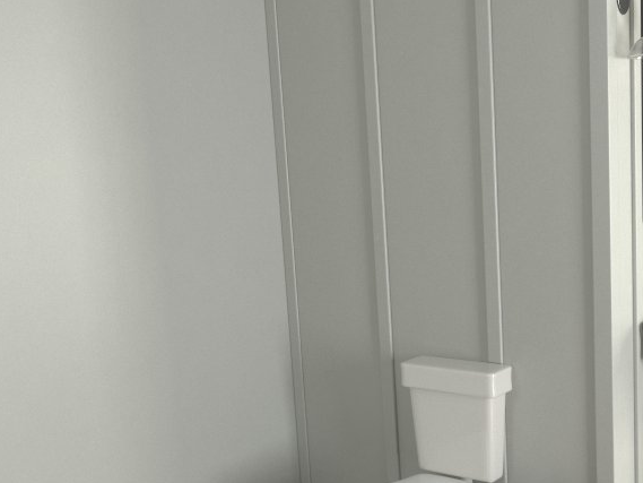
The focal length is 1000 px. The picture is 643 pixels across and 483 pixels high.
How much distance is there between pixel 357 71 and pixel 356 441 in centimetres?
122

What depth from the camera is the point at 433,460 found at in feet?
9.92

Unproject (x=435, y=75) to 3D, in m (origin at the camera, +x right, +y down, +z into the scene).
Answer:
(0.34, -0.49, 2.96)

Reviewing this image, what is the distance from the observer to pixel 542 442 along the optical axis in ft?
9.50

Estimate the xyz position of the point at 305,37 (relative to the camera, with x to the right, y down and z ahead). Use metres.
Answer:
(-0.05, -0.65, 3.25)

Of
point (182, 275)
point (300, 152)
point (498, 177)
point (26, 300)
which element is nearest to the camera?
point (26, 300)

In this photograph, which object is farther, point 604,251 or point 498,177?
point 498,177

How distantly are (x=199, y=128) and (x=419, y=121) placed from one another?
678 millimetres

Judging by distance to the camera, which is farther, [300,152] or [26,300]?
[300,152]

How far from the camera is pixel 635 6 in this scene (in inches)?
108

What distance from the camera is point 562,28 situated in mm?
2697

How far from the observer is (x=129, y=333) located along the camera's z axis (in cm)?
291

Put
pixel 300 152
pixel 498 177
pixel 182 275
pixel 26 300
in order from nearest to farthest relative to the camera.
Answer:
pixel 26 300
pixel 498 177
pixel 182 275
pixel 300 152

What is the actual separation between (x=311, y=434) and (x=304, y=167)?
3.06 ft

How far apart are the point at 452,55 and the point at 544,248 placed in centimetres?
62

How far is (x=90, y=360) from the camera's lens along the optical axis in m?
2.81

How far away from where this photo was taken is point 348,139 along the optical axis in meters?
3.20

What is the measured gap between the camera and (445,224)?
118 inches

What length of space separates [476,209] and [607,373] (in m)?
0.60

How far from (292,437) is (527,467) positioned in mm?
905

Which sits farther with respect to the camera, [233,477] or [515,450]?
[233,477]

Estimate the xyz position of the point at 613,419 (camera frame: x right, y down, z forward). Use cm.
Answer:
(81, 49, 273)

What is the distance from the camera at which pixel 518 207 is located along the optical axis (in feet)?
9.34
